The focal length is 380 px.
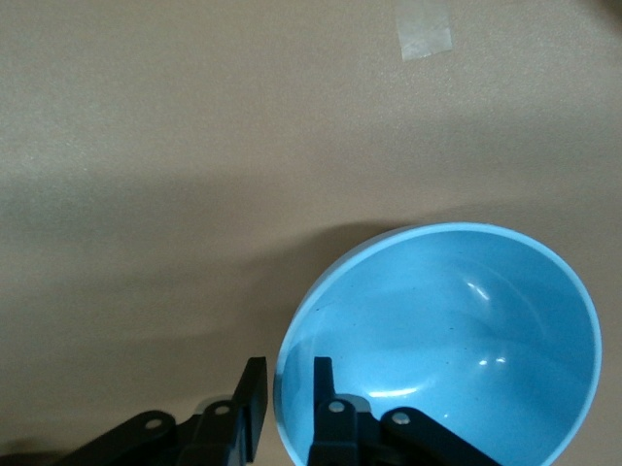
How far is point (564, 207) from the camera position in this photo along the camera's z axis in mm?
195

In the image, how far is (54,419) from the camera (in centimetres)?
19.8

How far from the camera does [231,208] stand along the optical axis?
0.180 m

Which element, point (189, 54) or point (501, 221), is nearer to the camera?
point (189, 54)

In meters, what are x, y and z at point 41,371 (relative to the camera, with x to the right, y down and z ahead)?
(-0.139, 0.069, 0.191)

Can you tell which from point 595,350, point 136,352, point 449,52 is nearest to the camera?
point 595,350

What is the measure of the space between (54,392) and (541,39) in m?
0.298

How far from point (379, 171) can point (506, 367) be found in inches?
4.54

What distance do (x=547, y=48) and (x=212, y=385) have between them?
0.777 ft

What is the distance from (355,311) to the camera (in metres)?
0.187

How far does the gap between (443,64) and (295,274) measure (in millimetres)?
122

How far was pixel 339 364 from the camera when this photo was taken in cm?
19.0

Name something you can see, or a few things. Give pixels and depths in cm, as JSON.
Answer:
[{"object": "bowl", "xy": [457, 331], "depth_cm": 19.2}]

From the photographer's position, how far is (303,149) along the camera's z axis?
0.579ft

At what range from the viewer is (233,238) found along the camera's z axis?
0.601 ft

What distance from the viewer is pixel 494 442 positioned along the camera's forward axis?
0.579 feet

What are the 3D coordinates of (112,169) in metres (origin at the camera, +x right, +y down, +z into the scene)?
(-0.092, -0.031, 0.171)

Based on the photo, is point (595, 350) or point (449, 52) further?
point (449, 52)
